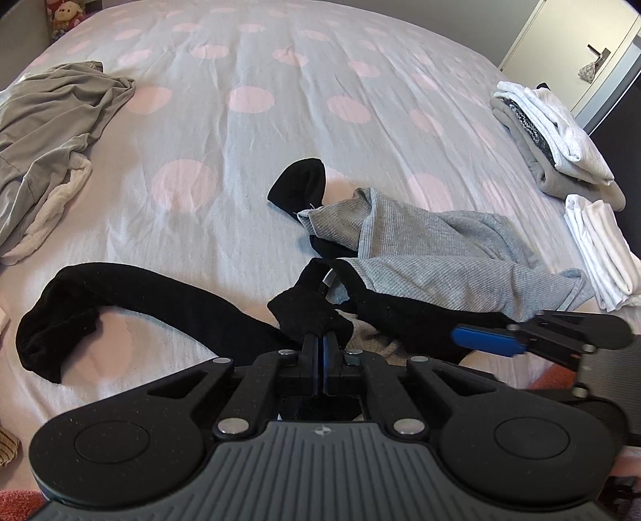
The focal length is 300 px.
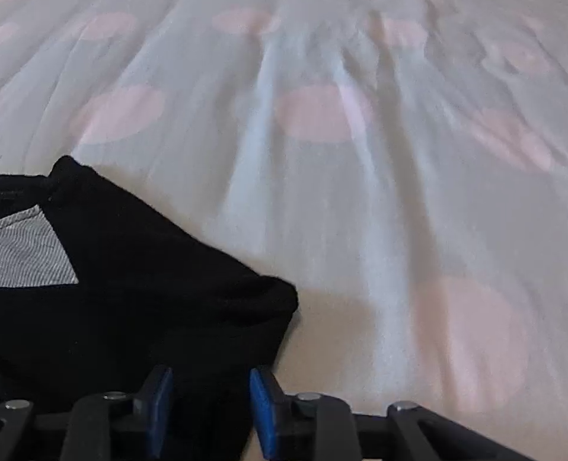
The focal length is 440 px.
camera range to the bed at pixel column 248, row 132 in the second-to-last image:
331 mm
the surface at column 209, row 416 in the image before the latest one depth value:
69 mm
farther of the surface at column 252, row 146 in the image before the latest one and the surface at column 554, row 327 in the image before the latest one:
the surface at column 252, row 146 in the image before the latest one
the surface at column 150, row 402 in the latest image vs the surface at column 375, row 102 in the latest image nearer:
the surface at column 150, row 402 in the latest image
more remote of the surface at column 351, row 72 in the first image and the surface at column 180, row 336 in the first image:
the surface at column 351, row 72 in the first image
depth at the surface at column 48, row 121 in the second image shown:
296 mm
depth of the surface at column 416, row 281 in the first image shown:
233 mm
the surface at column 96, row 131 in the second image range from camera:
287 mm
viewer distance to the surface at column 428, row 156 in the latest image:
283 mm
